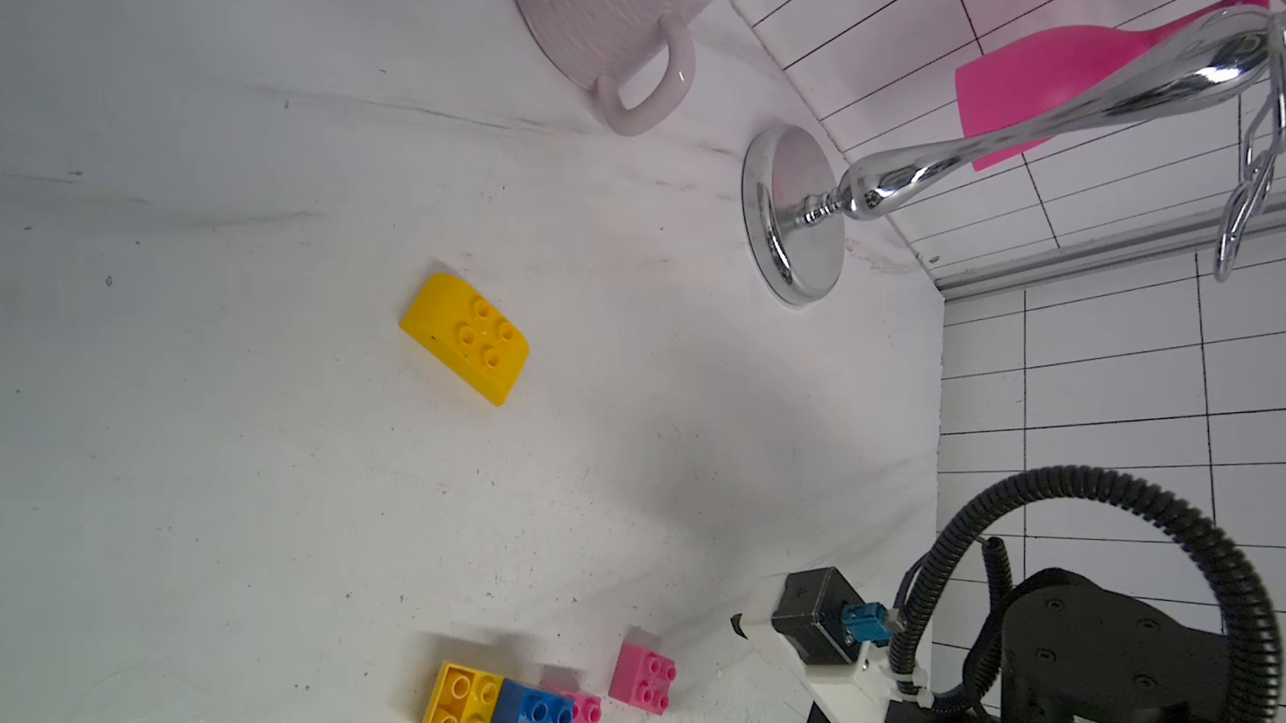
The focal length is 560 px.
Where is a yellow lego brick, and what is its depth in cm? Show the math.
Position in the image: (455, 322)
Edge pixels: (420, 294), (518, 375)
Size in pixels = sqrt((518 - 420)^2 + (375 - 294)^2) = 127 px
True size ≈ 6.1 cm
Distance = focal length * true size / size in pixels = 560 * 6.1 / 127 = 26.9 cm
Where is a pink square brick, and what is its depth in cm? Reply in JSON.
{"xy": [587, 706], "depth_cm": 31.0}
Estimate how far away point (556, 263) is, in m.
0.337
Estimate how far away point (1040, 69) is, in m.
0.414
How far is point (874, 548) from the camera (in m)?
0.640
